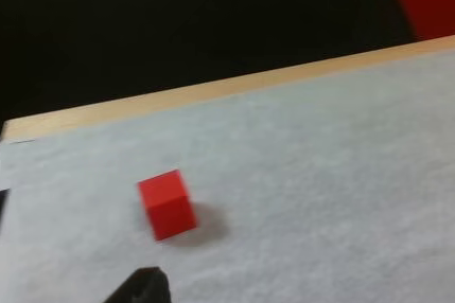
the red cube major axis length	1.9 in
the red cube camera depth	20.8 in
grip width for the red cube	1.3 in
